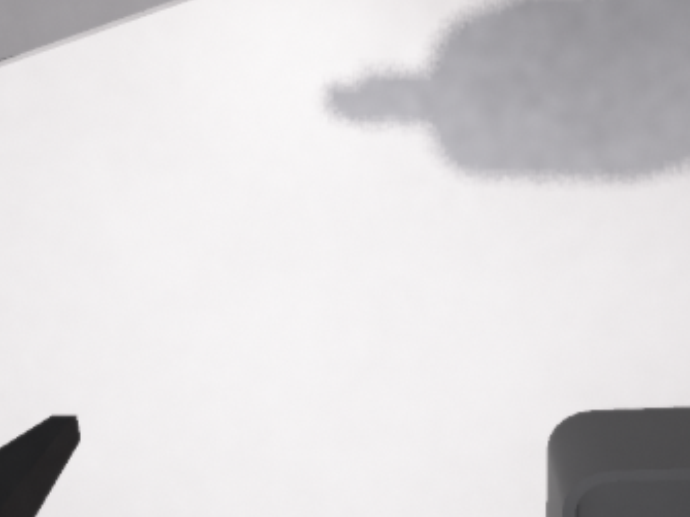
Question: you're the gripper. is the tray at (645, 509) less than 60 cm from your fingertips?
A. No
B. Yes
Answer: B.

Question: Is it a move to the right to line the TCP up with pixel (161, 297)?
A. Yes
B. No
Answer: B.

